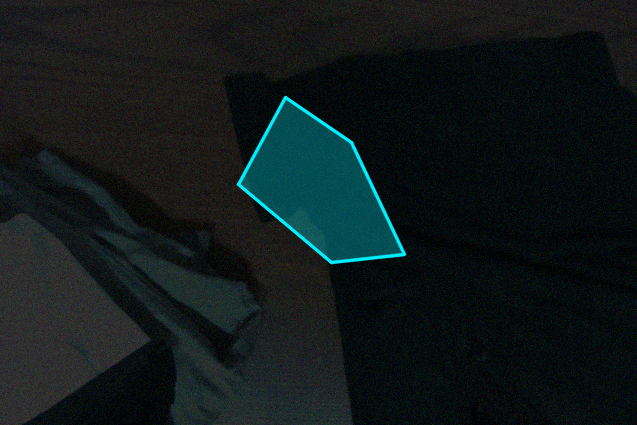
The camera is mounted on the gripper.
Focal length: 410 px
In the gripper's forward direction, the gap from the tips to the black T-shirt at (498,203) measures 30 cm.
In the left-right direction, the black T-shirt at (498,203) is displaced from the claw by 18 cm right.
